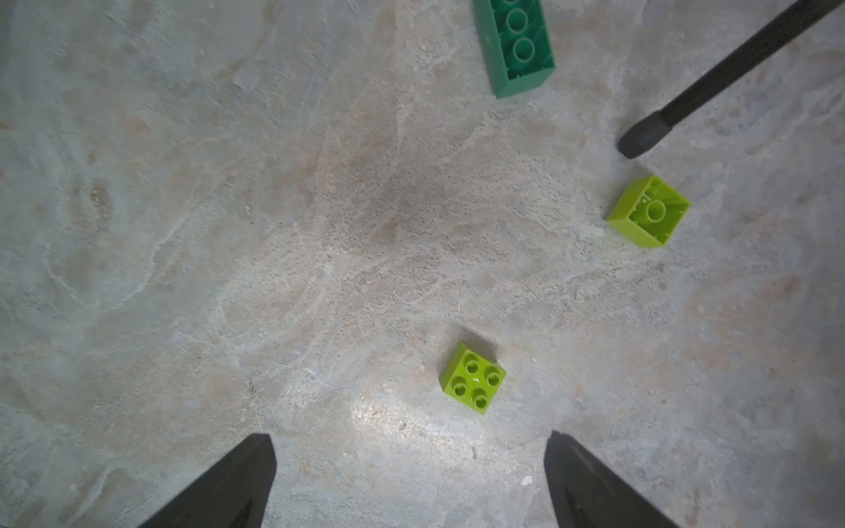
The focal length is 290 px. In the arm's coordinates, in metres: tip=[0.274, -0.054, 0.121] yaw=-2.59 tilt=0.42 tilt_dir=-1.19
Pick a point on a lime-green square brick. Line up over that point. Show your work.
Lime-green square brick: at (471, 380)
Spot straight below the gripper: (399, 348)
Error right in the picture ~ 0.044 m
Error up in the picture ~ -0.015 m
Picture right, in the arm's axes = (cos(yaw), sin(yaw)) = (cos(-2.59), sin(-2.59)) = (-0.852, -0.524)
Picture up, in the arm's axes = (-sin(yaw), cos(yaw)) = (0.524, -0.852)
Move = error right * picture right + error up * picture up = 0.044 * (-0.852, -0.524) + (-0.015) * (0.524, -0.852) = (-0.045, -0.010) m
New position = tip + move = (0.274, -0.054) + (-0.045, -0.010) = (0.229, -0.064) m
Length of the move = sqrt((-0.045)**2 + (-0.010)**2) = 0.046 m
Lined up to begin with (within 0.02 m)? 0.046 >= 0.02, so no
